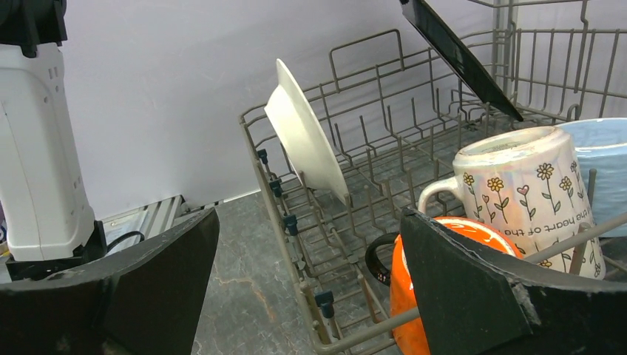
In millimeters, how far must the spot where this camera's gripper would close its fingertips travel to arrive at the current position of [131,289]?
84

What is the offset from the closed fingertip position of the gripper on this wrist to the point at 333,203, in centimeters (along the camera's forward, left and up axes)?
(36.6, -3.7, -2.2)

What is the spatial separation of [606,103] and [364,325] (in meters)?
0.456

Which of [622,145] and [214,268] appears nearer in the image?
[622,145]

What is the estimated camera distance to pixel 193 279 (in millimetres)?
117

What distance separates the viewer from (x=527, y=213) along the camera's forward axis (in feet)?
0.762

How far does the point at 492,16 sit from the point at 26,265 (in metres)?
0.817

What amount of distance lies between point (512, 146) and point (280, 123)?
227mm

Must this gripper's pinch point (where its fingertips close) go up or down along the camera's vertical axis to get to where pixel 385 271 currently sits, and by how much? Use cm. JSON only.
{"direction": "down", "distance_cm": 6.5}

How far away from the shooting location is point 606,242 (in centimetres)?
31.2

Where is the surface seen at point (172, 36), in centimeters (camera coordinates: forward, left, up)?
(53.6, 23.5, 24.0)

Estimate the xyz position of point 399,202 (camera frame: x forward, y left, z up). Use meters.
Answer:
(0.479, -0.131, -0.035)

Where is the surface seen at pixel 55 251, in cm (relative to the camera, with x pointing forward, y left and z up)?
(31.0, 25.1, -7.1)

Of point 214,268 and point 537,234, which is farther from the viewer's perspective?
point 214,268

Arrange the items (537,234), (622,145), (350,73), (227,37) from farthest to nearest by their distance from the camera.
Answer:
(350,73) > (227,37) > (622,145) > (537,234)

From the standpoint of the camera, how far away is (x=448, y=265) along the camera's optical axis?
0.317 ft

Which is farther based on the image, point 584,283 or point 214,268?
point 214,268

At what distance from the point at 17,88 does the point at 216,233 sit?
23.9cm

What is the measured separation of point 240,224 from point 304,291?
37.5cm

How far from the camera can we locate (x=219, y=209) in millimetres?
588

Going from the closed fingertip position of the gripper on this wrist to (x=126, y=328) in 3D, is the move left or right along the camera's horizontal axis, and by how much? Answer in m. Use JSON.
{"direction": "left", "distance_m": 0.043}

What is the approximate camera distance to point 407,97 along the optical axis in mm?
617

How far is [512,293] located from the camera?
66 mm

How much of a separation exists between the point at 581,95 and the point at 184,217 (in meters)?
0.681

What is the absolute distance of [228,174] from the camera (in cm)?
67.3

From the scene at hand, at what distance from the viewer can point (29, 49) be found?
0.246 meters

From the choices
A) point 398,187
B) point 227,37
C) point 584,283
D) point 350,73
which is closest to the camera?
point 584,283
